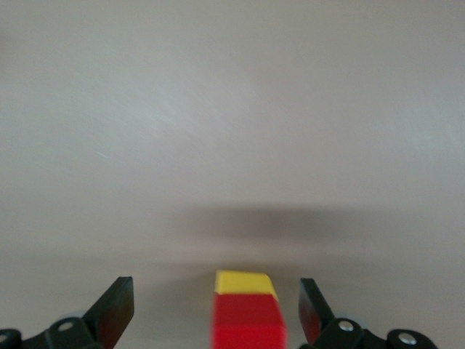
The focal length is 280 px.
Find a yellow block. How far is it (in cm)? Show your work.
Location: (245, 283)
Endpoints: (215, 281), (273, 286)
Size in pixels = √((273 − 215)² + (286 − 281)²) = 58 px
Physical size ≈ 5.3 cm
Distance from the camera = focal length × physical size / size in pixels = 280 × 5.3 / 58 = 25.6 cm
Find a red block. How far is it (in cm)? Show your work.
Location: (248, 323)
Endpoints: (213, 321), (283, 321)
Size in pixels = 283 − 213 = 70 px
Physical size ≈ 4.7 cm
Distance from the camera = focal length × physical size / size in pixels = 280 × 4.7 / 70 = 18.8 cm
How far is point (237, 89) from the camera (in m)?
0.262
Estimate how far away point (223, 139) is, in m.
0.266
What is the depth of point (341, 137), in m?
0.269
